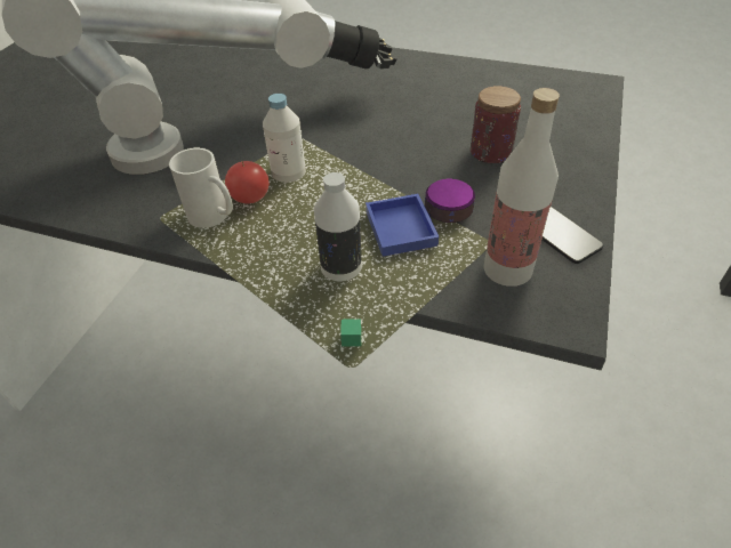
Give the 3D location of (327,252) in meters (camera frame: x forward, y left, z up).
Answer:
(0.859, 0.057, 0.032)

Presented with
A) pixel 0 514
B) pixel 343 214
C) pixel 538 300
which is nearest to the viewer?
pixel 343 214

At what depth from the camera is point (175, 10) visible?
0.977 meters

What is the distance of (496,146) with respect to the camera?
106.3cm

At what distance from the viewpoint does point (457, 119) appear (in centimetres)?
120.7

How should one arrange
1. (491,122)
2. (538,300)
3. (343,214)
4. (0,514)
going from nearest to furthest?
(343,214) → (538,300) → (491,122) → (0,514)

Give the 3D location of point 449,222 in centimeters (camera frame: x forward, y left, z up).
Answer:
(97.7, -14.3, 8.8)

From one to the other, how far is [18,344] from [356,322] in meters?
1.423

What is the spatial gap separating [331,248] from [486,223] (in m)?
0.293

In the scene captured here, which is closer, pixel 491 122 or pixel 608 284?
pixel 608 284

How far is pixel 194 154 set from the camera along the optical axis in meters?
0.964

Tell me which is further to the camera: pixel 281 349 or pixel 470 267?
pixel 281 349

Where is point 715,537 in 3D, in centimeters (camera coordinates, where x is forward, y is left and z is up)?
(150.3, -91.5, -68.8)

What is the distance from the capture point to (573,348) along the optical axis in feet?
2.621

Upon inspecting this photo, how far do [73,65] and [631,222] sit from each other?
6.890 feet

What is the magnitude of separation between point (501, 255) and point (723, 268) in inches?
68.36

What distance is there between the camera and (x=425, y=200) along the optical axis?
3.258ft

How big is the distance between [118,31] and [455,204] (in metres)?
0.627

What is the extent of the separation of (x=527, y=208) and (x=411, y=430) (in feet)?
3.674

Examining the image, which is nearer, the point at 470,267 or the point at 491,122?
the point at 470,267

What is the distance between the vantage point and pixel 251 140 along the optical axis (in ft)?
3.849

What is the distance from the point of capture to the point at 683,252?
87.25 inches

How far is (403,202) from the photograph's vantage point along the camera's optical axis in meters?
1.007
